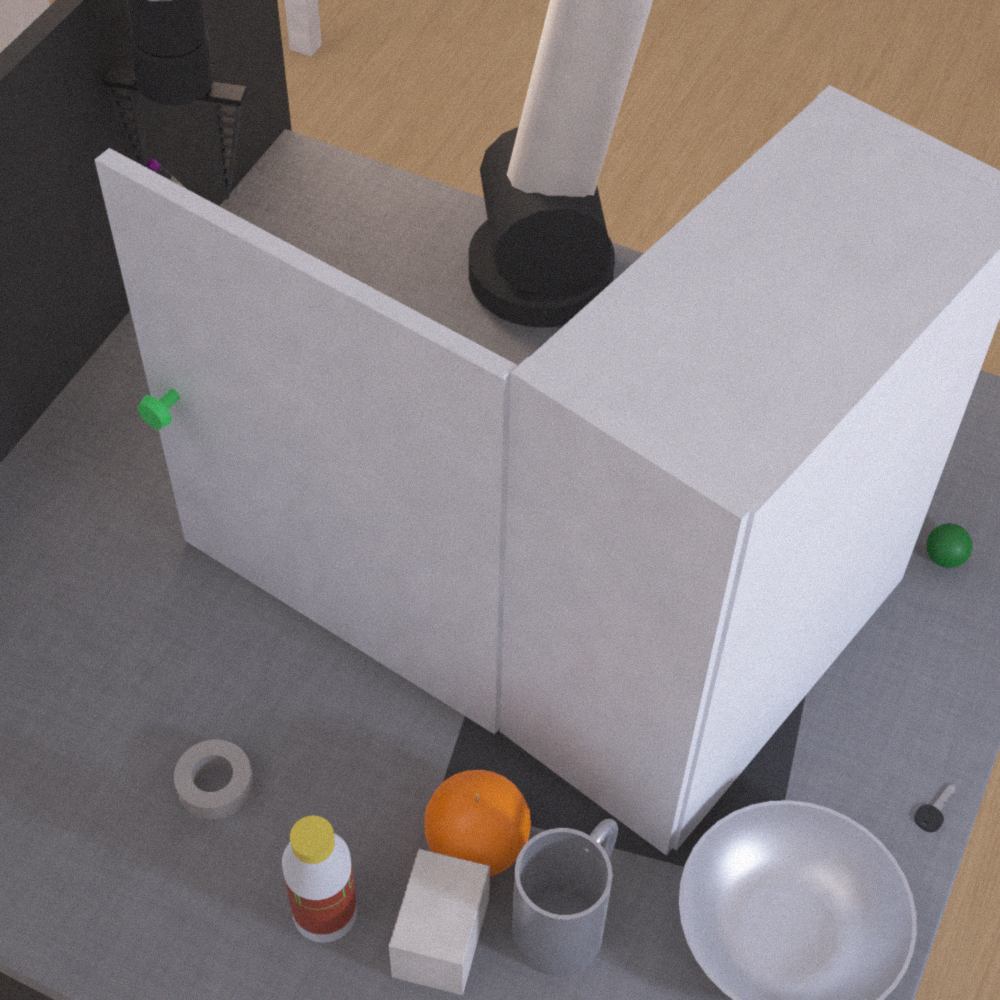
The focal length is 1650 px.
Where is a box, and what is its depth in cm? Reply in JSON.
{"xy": [439, 921], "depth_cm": 116.9}
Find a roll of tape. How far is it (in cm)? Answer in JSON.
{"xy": [206, 760], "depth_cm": 129.6}
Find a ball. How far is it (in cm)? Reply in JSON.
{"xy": [949, 545], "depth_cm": 140.4}
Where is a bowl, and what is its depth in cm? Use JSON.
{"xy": [797, 906], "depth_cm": 124.0}
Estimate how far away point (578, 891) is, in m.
1.234
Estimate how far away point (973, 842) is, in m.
2.244
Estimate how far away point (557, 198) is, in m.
1.492
